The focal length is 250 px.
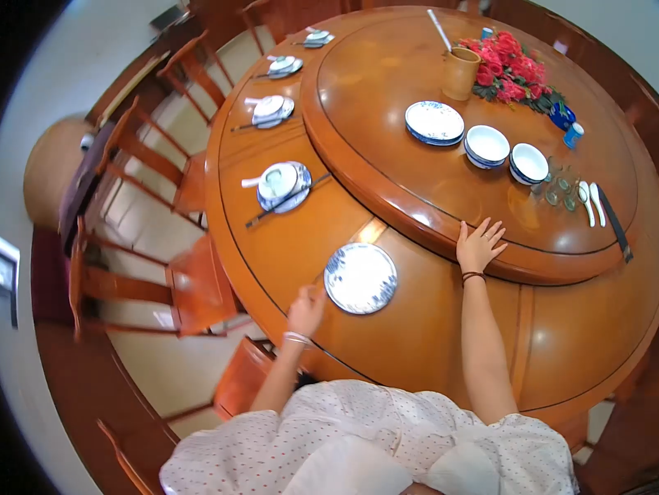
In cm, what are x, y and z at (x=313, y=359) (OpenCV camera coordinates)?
(-4.2, 24.7, 52.3)

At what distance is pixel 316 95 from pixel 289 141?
0.187 m

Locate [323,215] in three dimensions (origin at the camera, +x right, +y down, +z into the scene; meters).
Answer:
(-0.015, -0.081, 0.639)

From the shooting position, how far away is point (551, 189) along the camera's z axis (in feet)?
1.567

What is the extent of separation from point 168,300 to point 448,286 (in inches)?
48.40

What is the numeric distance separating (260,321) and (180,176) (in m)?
1.189

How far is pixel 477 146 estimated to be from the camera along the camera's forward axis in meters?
0.484

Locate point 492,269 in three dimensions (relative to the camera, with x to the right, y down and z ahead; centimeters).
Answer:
(35.2, 4.8, 46.8)

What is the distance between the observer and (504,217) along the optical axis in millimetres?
485

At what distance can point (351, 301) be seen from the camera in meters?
0.555

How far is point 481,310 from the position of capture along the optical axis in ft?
1.134

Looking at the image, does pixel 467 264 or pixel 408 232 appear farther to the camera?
pixel 408 232

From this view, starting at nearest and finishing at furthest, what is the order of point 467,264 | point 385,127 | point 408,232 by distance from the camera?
point 467,264, point 408,232, point 385,127

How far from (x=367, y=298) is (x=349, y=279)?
0.206 ft

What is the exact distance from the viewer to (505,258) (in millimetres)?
463

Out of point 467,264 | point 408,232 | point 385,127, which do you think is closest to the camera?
point 467,264

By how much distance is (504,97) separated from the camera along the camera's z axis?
0.588 m

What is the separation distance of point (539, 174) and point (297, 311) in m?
0.649

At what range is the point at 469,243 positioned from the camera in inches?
18.19

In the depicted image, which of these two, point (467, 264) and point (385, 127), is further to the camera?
point (385, 127)

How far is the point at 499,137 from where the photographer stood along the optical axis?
18.29 inches

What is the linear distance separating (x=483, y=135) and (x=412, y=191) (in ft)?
0.761
